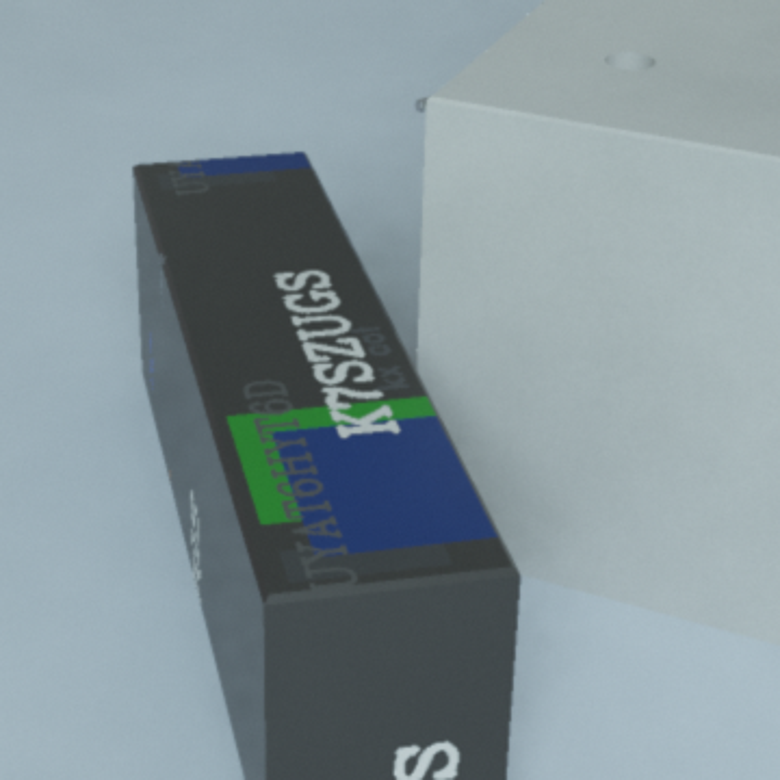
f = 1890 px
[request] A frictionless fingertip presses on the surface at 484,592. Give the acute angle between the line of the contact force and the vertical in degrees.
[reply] 90°
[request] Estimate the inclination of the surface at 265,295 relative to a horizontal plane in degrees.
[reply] 0°
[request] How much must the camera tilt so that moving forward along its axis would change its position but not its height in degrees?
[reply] 30°
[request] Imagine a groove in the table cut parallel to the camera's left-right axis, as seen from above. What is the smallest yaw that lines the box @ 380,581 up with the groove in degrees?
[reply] 77°
